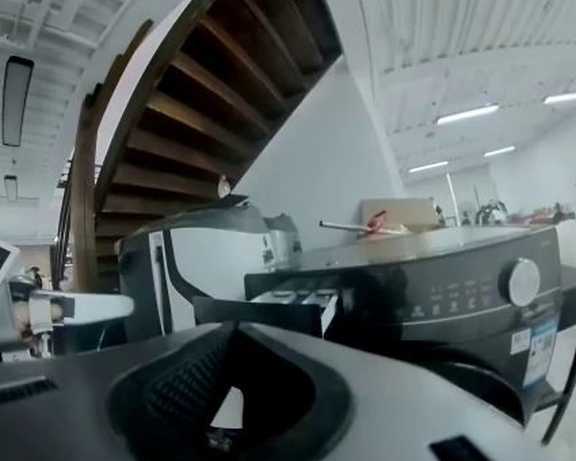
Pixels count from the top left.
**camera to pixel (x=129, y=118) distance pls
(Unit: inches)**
34.6

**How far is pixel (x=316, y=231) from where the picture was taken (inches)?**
76.1

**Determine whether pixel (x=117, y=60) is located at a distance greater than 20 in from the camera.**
yes

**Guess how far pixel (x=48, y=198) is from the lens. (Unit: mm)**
2070

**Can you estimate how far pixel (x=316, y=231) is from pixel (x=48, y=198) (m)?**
4.550

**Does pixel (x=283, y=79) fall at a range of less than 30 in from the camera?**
no

